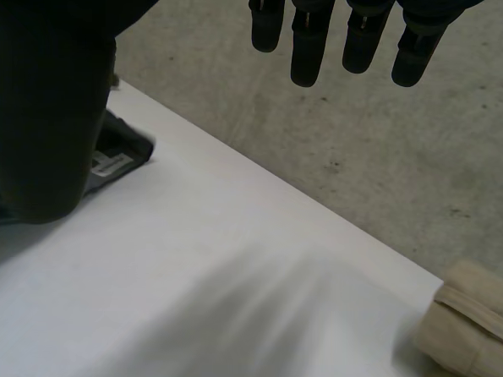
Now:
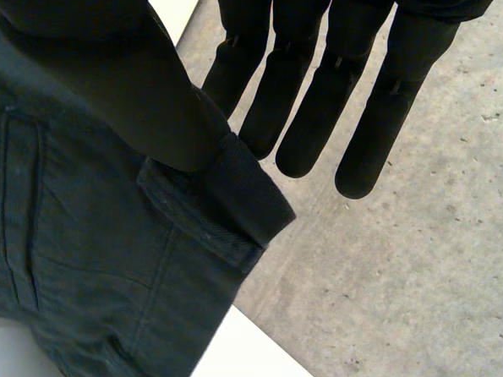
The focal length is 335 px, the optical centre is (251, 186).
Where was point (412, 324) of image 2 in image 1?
[392, 113]
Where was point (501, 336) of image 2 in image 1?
[484, 106]
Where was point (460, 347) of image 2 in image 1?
[441, 127]
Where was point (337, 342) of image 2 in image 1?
[316, 148]
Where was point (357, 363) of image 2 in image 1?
[336, 164]
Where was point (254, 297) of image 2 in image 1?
[229, 120]
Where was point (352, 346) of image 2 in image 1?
[331, 149]
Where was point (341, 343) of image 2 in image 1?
[320, 148]
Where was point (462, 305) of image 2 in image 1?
[446, 82]
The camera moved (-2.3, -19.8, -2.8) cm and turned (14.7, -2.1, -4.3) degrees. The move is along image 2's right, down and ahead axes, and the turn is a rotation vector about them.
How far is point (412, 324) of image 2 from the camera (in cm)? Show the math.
Match in image 1: (392, 113)
Lens distortion: small
Corrected for the turn = (392, 113) rotated by (-14.7, 2.1, 4.3) degrees = (406, 211)
Disparity in y = 211 - 324 = -113 px
Pixels from centre = 211 - 186 = 25 px
Depth = (focal length * move down - pixels from centre * move ahead) / disparity = (335 * (-19.8) - 25 * (-2.8)) / (-113) = (-6633 - (-70)) / (-113) = -6563 / (-113) = 58.1 cm
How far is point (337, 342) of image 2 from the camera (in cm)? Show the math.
Match in image 1: (316, 148)
Lens distortion: small
Corrected for the turn = (316, 148) rotated by (-14.7, 2.1, 4.3) degrees = (329, 240)
Disparity in y = 240 - 342 = -102 px
Pixels from centre = 240 - 186 = 54 px
Depth = (focal length * move down - pixels from centre * move ahead) / disparity = (335 * (-19.8) - 54 * (-2.8)) / (-102) = (-6633 - (-151.2)) / (-102) = -6481.8 / (-102) = 63.5 cm
